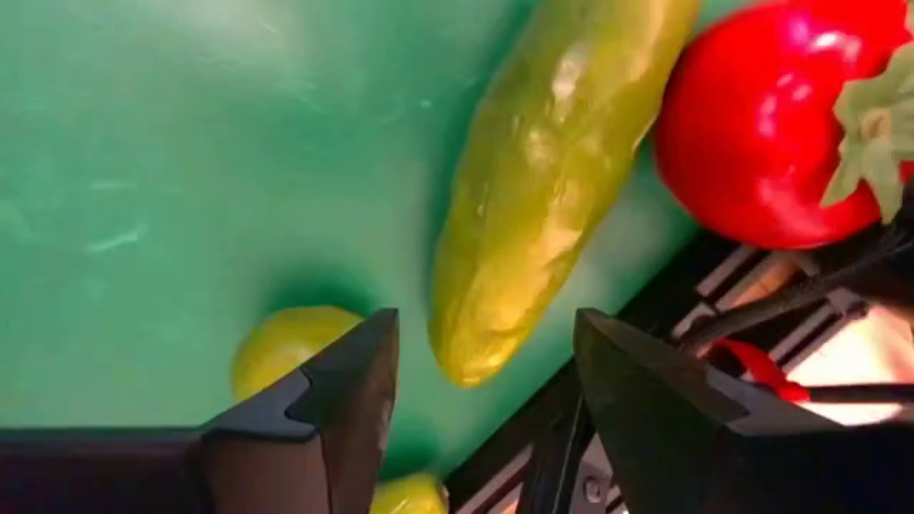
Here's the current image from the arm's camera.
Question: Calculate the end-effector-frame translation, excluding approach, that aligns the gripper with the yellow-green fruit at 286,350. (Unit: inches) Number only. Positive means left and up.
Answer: +2.5, -0.9

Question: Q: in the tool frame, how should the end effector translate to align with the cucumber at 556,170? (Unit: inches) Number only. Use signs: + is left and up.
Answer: -0.7, +1.3

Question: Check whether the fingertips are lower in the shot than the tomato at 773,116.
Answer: yes

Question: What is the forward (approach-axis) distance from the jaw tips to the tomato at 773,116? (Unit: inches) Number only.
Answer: 1.4

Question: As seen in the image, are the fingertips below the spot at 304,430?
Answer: no

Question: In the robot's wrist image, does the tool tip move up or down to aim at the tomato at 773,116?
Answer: up

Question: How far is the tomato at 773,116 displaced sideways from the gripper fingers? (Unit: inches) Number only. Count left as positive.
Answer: -3.0

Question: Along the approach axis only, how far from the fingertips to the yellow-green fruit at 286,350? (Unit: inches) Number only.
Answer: 1.2

